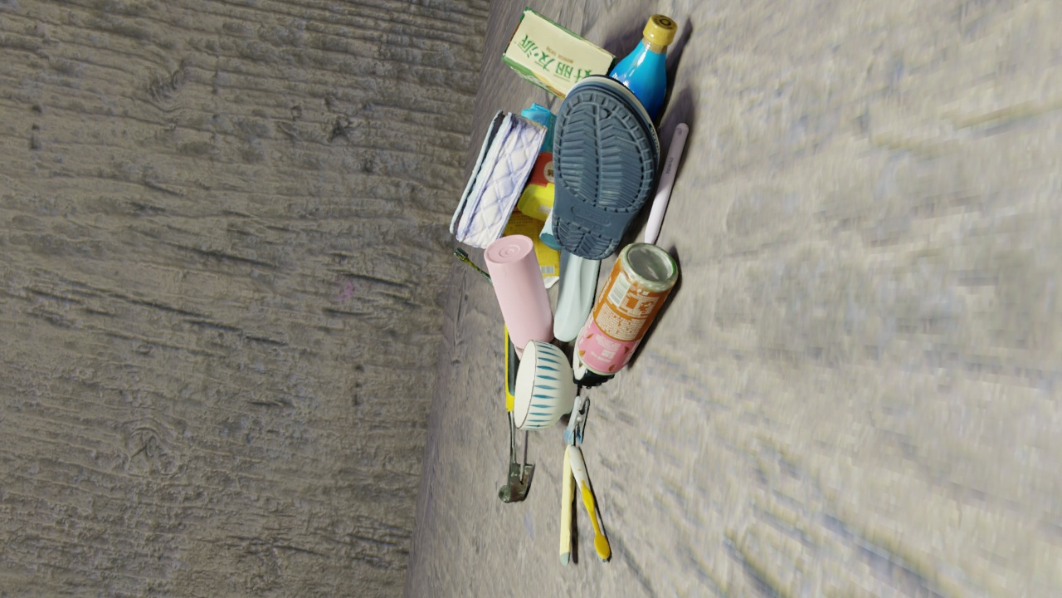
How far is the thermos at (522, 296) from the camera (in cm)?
102.9
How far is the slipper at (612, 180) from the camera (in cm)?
79.1
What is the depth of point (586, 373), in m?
0.85
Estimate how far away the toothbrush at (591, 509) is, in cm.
84.4
